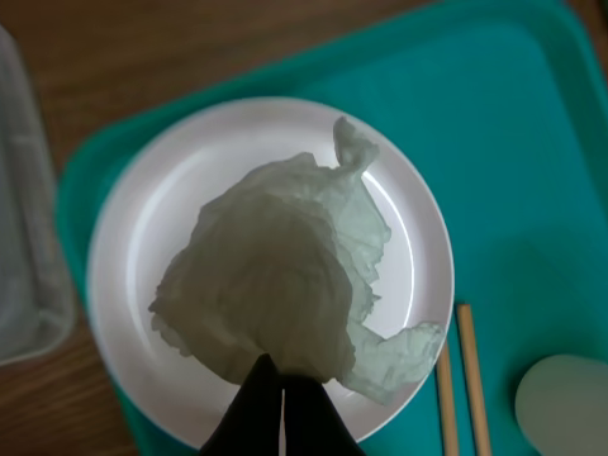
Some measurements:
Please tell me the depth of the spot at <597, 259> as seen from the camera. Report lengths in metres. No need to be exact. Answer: Somewhere near 0.24 metres.
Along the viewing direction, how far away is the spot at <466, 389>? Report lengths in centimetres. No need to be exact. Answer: 24 centimetres, roughly.
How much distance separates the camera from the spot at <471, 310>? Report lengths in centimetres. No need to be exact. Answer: 24 centimetres or so.
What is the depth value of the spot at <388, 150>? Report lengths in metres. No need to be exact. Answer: 0.21 metres.
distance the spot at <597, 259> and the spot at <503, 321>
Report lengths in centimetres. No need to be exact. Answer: I get 7 centimetres.
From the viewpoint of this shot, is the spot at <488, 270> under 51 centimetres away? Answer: Yes.
